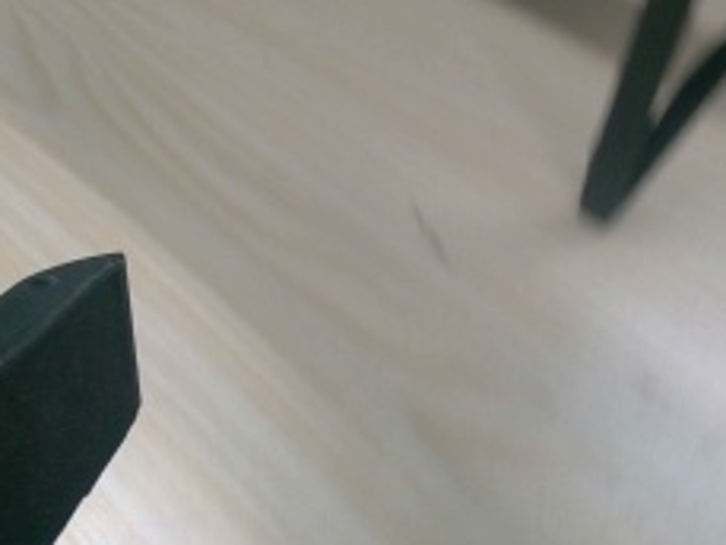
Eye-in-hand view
Prompt: Find the distance between the point at (508, 137) and the camera. Measure in inches.
Response: 12.9 in.

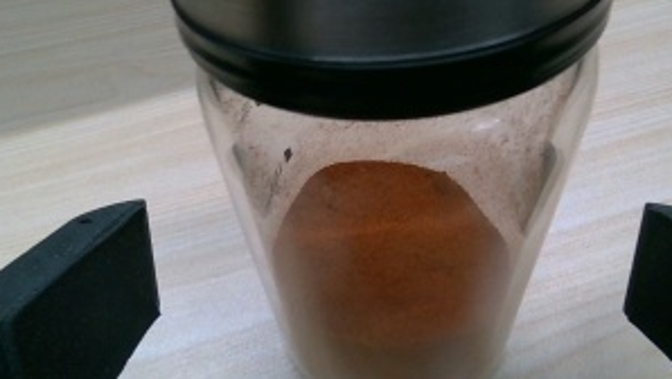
Prompt: Find the distance between the point at (219, 364) and the camera. Measure in inches.
Response: 5.6 in.

